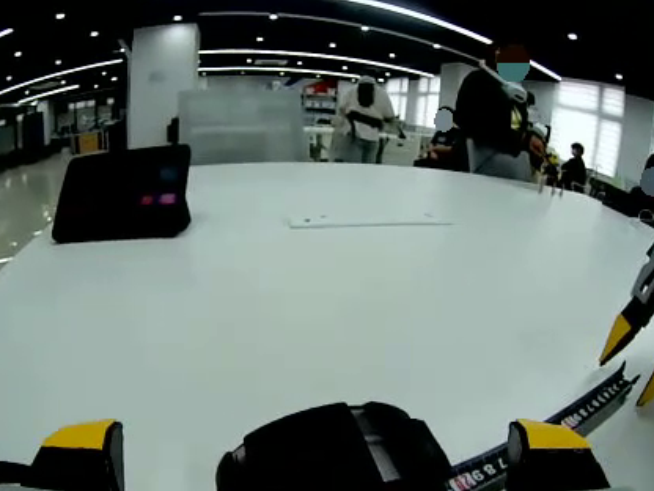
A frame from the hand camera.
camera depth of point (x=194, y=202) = 61 centimetres.
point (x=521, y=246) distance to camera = 52 centimetres.
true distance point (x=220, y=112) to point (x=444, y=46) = 539 centimetres.
